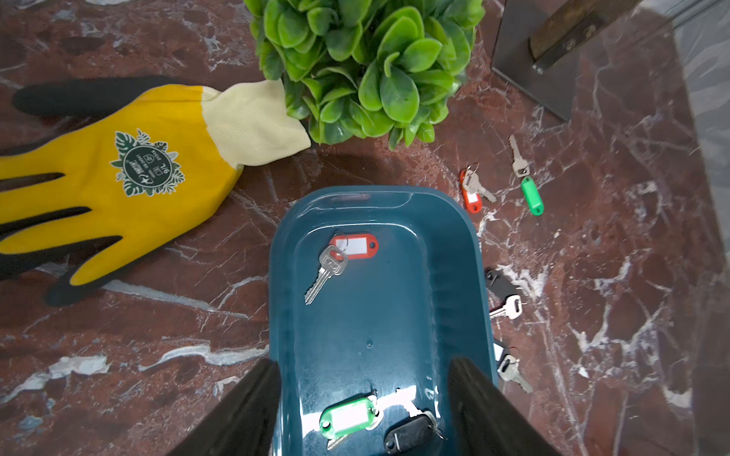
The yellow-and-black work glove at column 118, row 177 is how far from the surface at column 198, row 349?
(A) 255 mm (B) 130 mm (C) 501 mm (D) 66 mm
B
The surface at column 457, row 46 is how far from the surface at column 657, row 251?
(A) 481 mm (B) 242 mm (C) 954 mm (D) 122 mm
A
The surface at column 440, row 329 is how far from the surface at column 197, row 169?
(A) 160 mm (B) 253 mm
B
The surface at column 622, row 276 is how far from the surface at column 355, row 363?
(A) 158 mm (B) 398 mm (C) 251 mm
B
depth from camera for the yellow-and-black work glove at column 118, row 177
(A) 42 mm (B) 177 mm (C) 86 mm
B
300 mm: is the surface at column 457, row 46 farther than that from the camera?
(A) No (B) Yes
A
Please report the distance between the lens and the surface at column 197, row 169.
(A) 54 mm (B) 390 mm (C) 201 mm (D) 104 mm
C
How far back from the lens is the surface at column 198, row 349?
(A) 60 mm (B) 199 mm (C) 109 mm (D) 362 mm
B
